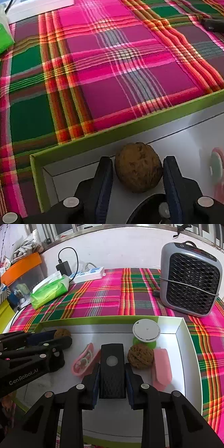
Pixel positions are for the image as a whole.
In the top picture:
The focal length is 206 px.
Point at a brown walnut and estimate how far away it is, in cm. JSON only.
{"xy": [138, 167], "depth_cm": 10.8}
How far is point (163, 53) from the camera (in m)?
0.205
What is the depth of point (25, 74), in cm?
17.6
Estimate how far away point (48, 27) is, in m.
0.228
